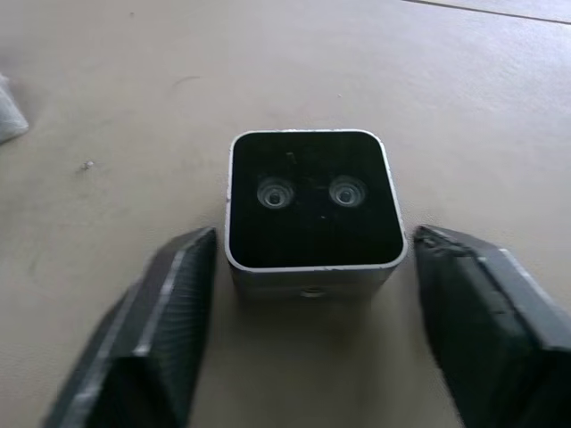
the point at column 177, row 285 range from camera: 7.0 cm
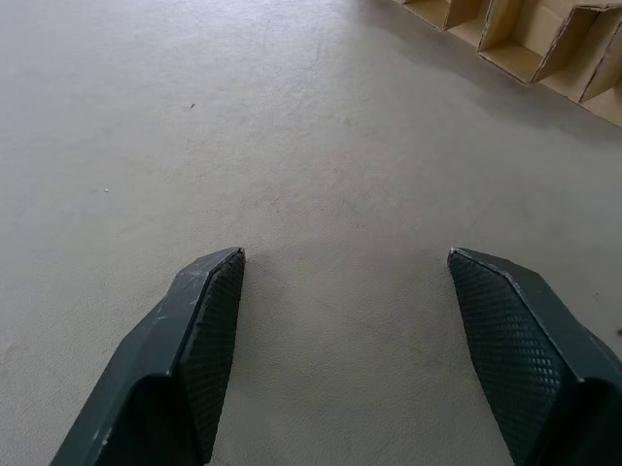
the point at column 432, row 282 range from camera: 10.5 cm
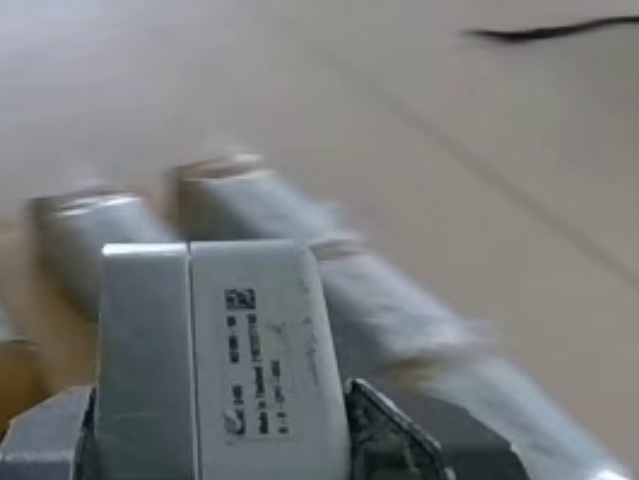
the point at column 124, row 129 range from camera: 38.1 cm
